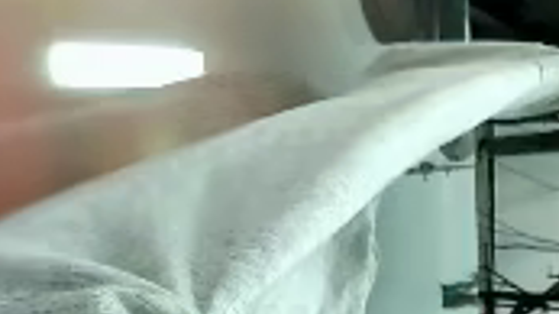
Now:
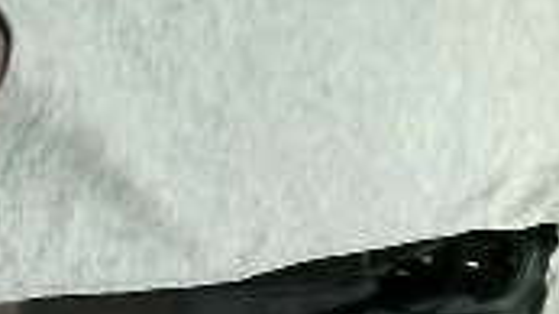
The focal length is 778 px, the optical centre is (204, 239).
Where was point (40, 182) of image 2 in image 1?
out of view
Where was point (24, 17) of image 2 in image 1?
out of view
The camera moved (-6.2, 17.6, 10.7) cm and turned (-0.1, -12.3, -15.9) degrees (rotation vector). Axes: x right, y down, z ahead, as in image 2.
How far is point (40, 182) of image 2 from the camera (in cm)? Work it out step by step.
Match in image 1: out of view, so can't triangulate
Depth ≈ 23.2 cm
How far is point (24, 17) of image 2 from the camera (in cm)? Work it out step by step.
Match in image 1: out of view, so can't triangulate
Depth ≈ 22.1 cm
